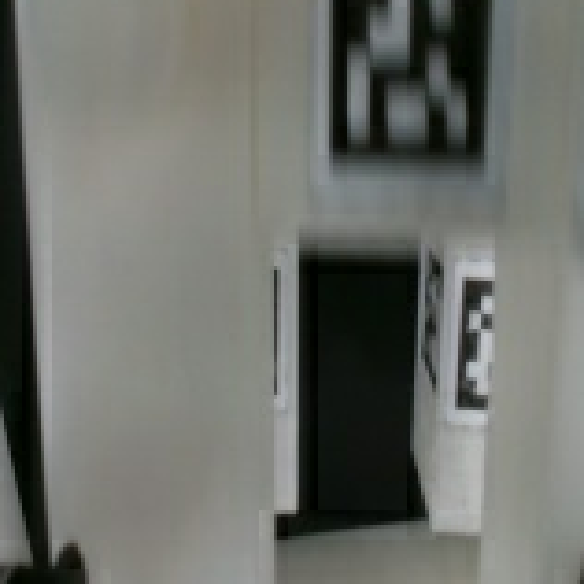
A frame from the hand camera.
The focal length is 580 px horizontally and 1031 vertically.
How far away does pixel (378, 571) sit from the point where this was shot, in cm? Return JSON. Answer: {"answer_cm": 18.6}
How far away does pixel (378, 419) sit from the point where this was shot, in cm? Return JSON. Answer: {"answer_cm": 19.6}
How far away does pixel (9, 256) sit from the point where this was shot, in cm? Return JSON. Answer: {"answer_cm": 19.3}
